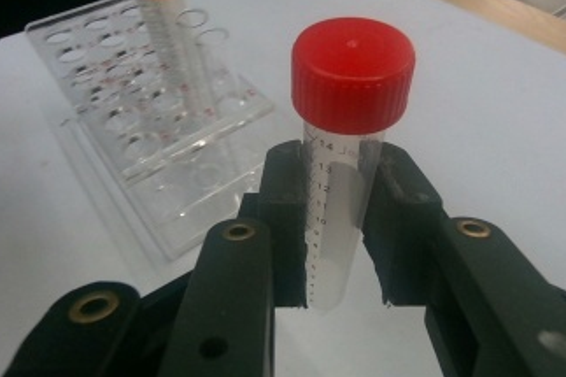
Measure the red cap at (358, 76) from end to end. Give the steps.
Physical size ≈ 1.7 cm
Edge pixels: (293, 76), (410, 76)
Apparent size = 410 − 293 = 117 px
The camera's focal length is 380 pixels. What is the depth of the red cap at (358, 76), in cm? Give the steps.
Distance = focal length × physical size ÷ apparent size = 380 × 1.7 ÷ 117 = 5.5 cm
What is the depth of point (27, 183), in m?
0.248
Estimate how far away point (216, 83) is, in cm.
19.8
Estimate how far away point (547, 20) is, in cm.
40.9
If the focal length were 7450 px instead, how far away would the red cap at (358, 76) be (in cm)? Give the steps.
Distance = focal length × physical size ÷ apparent size = 7450 × 1.7 ÷ 117 = 108.2 cm
